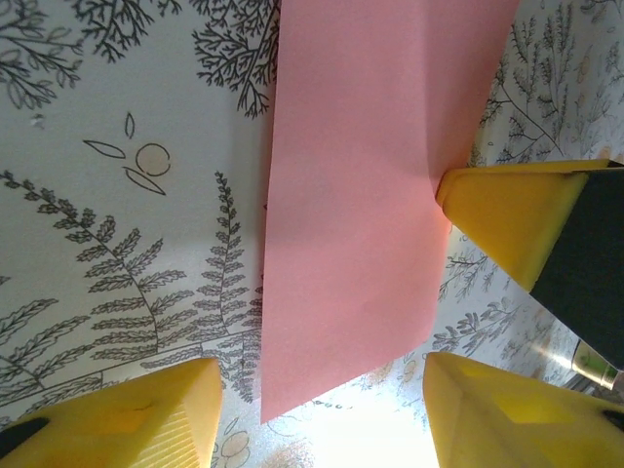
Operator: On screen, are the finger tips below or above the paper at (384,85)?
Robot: below
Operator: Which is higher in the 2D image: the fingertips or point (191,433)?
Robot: the fingertips
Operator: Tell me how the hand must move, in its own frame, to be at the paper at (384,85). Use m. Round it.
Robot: 0.02 to the right, 0.06 up, 0.06 forward
